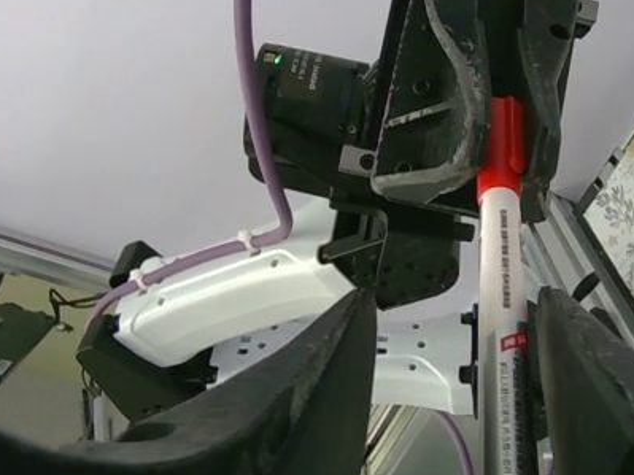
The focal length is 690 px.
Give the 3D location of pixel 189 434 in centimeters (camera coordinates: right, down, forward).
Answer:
(-1.3, 2.1, 7.6)

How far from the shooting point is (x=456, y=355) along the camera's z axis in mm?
488

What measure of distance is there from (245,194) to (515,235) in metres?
0.643

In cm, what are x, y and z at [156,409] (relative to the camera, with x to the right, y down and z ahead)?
(-10.8, 11.9, 51.5)

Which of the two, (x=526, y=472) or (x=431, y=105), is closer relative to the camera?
(x=526, y=472)

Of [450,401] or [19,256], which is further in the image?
[19,256]

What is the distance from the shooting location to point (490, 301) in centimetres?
13.9

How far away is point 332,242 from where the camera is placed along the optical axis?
15.47 inches

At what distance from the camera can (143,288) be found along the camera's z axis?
1.601ft

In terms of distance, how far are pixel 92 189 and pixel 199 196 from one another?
4.23 inches

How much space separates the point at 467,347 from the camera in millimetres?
496

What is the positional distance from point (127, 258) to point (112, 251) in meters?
0.319

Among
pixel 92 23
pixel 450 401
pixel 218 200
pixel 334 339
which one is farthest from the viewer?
pixel 218 200

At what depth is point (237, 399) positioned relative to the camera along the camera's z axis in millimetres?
92

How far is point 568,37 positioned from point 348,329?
0.504 feet

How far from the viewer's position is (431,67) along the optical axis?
23.8 centimetres

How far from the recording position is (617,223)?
628mm

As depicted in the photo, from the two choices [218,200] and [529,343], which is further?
[218,200]

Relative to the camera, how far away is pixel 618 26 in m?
0.675

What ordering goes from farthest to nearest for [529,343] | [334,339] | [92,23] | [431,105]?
[92,23] > [431,105] > [529,343] > [334,339]

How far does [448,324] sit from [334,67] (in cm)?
24.5

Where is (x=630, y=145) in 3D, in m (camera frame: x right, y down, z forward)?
(0.318, -0.094, 0.655)

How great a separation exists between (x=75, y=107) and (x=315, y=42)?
0.246 meters
